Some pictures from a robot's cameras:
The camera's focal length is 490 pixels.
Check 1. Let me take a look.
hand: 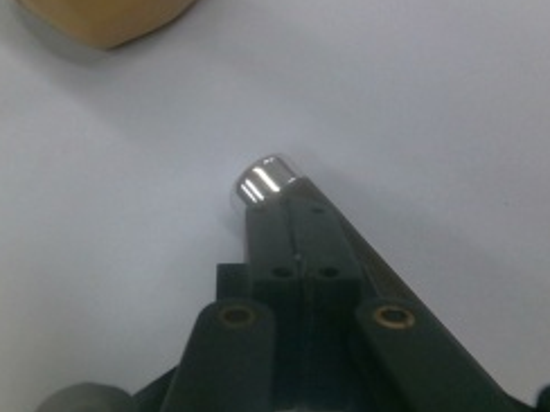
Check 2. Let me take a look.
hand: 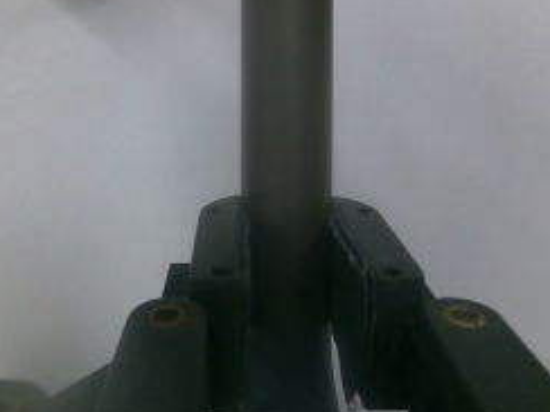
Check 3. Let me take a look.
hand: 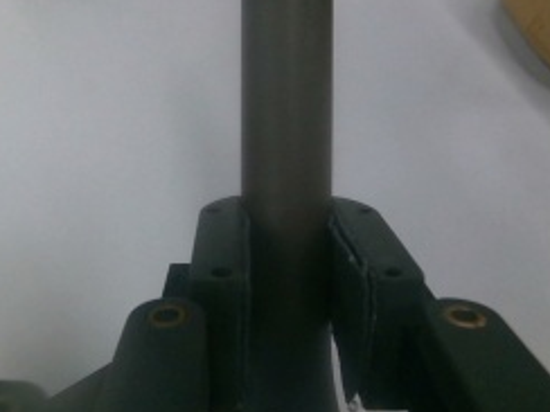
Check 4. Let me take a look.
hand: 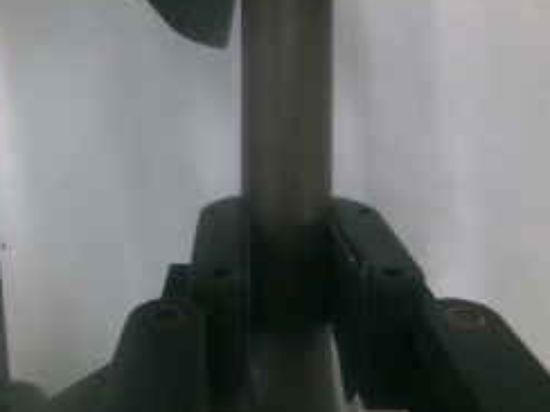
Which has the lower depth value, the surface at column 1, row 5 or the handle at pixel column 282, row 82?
handle at pixel column 282, row 82
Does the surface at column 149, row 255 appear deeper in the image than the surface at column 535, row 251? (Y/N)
Y
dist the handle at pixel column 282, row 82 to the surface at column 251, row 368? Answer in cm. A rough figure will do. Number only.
5
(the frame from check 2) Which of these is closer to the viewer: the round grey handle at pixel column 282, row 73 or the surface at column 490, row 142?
round grey handle at pixel column 282, row 73
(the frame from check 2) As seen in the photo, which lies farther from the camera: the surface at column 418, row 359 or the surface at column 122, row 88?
surface at column 122, row 88
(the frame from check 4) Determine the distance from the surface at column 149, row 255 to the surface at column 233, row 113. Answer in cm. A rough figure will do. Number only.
5
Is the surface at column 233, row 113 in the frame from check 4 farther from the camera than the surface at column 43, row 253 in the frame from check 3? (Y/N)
N
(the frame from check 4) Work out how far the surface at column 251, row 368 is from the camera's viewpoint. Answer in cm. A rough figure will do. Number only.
9
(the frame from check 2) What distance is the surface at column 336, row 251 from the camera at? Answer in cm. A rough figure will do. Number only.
9
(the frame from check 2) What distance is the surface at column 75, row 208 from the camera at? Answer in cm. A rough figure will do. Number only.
18
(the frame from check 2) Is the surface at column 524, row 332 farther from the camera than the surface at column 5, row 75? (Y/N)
N
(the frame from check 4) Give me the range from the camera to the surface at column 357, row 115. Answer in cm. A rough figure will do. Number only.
14
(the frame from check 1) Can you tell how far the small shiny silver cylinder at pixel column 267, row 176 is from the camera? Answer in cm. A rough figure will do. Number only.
12
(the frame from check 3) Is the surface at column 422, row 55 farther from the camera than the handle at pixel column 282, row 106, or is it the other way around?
surface at column 422, row 55
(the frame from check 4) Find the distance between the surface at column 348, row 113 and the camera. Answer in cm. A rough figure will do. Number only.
14
